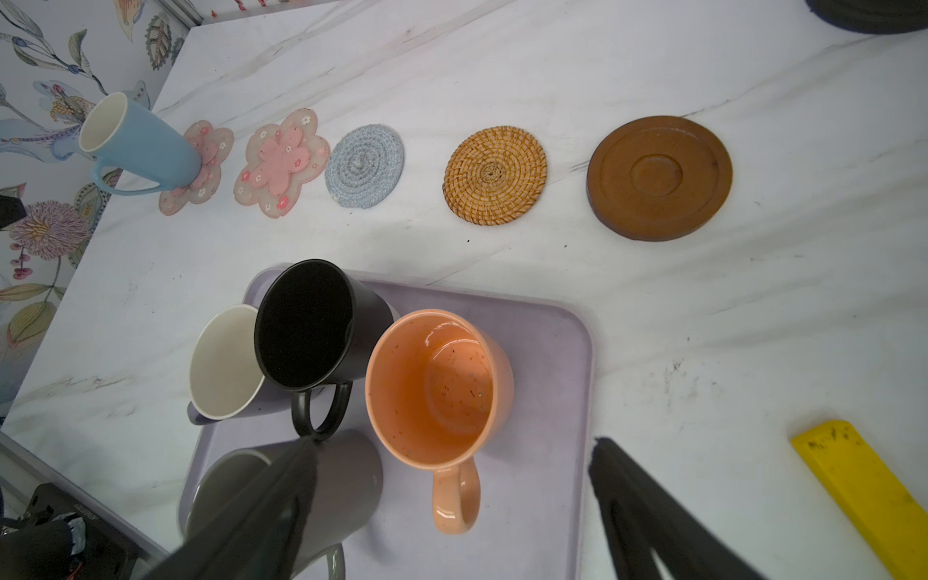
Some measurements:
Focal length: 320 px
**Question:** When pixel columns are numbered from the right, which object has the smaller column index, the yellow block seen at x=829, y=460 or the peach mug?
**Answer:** the yellow block

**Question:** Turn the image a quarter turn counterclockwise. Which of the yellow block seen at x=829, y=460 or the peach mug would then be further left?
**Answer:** the peach mug

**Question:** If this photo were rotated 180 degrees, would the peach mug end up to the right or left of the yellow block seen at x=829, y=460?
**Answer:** right

